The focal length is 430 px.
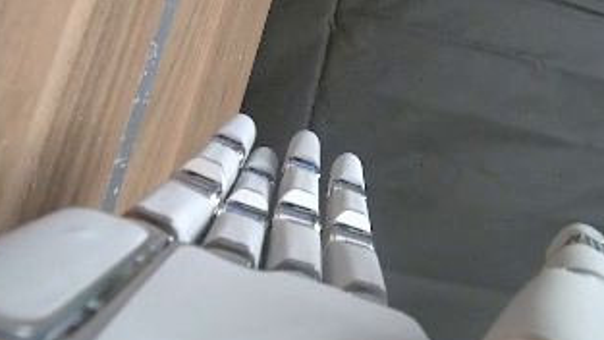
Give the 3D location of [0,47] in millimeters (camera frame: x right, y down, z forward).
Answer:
(-100, -38, 159)

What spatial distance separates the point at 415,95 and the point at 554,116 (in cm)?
18.7

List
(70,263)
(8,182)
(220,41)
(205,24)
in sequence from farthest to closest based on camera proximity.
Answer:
(220,41) → (205,24) → (8,182) → (70,263)

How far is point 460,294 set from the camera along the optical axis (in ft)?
1.722

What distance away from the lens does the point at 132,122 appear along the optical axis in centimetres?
27.2

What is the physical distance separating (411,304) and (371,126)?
0.701 feet

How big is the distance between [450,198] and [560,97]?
0.192 m

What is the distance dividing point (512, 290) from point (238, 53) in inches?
16.88

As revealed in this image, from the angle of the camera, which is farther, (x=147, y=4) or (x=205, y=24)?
(x=205, y=24)

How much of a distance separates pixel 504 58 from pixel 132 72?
458 mm

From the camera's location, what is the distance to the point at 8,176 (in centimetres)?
17.9

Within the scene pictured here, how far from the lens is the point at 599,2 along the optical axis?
20.82 inches

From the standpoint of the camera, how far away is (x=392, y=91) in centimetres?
53.1

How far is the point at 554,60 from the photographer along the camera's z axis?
528 mm

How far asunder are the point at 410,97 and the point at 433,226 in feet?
0.507

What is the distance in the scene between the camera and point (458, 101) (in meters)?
0.530

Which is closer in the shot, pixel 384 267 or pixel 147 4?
pixel 147 4

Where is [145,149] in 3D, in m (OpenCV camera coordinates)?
(-0.101, -0.012, 0.300)

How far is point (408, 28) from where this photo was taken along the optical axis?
21.00 inches

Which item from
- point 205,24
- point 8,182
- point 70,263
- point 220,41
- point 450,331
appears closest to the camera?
point 70,263

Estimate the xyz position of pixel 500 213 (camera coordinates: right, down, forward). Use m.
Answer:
(0.258, 0.052, 0.526)

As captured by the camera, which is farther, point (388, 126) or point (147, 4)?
point (388, 126)

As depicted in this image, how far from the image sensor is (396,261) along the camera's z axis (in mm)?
529
